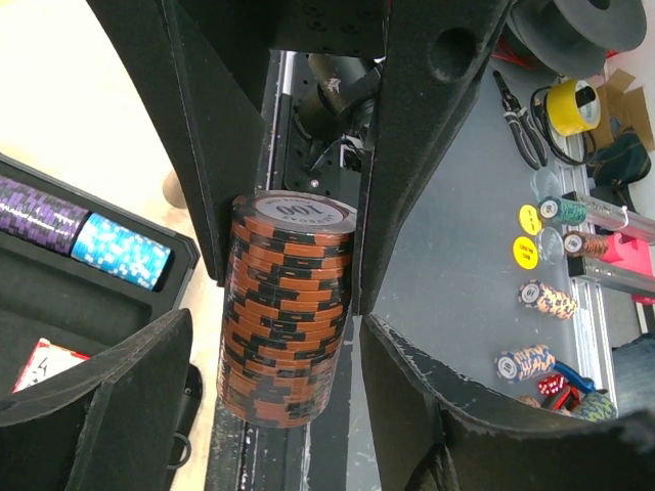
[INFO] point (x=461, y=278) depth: 0.599 metres.
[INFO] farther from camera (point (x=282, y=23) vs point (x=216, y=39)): Point (x=282, y=23).
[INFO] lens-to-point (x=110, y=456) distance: 0.077 metres.
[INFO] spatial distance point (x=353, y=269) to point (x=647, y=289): 0.862 metres.
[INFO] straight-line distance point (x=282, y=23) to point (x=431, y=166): 0.068 metres.
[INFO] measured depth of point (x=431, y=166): 0.099 metres.
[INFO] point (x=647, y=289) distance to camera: 0.785 metres.
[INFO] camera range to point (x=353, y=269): 0.118 metres.
